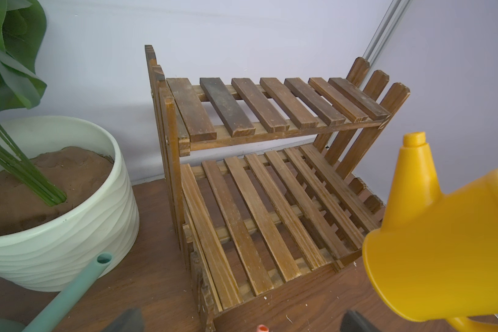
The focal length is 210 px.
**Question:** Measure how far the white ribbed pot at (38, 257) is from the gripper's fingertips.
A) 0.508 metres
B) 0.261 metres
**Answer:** B

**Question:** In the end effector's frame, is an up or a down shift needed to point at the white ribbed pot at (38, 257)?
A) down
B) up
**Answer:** A

